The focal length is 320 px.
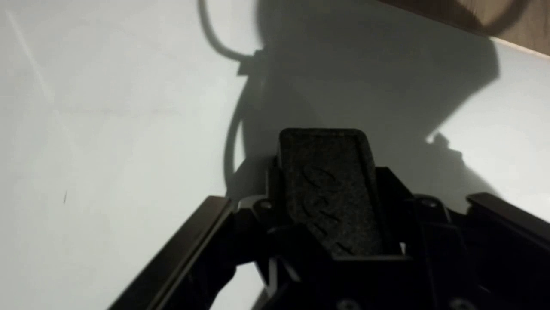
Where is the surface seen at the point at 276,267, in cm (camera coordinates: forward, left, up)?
(10.2, -0.1, -3.6)

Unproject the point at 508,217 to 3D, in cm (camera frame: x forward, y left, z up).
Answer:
(11.4, -8.4, -2.2)

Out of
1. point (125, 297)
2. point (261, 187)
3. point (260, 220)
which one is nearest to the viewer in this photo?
point (125, 297)

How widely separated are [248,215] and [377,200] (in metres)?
0.061

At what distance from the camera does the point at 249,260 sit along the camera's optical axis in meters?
0.121

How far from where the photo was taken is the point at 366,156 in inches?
6.25

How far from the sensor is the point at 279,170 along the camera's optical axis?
15.5 centimetres

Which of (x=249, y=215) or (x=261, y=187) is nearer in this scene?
(x=249, y=215)

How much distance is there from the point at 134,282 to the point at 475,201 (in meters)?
0.123

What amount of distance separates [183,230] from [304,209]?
0.183 feet

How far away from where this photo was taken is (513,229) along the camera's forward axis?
0.108 meters

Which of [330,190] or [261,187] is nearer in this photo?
[330,190]

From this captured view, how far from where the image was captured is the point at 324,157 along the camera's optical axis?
0.518 feet

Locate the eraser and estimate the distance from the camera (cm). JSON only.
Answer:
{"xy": [326, 172], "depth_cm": 15.2}

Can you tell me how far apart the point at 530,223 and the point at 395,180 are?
51 millimetres

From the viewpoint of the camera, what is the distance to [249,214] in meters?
0.124

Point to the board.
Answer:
[108,151]

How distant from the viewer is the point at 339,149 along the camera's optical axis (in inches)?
6.37

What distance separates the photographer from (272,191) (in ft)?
0.440
